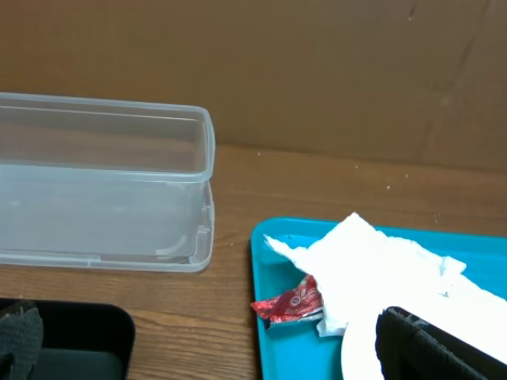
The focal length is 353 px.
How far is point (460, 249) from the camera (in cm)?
40.0
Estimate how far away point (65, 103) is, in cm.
43.2
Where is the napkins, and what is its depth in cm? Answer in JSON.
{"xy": [383, 270], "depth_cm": 33.0}
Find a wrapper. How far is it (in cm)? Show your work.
Pixel: (291, 303)
Endpoints: (264, 321), (319, 294)
Size in the image = sqrt((319 - 264)^2 + (321 - 294)^2) = 61 px
Real size: about 5.1 cm
Depth = focal length * real size / size in the image = 353 * 5.1 / 61 = 29.5 cm
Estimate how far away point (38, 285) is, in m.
0.310
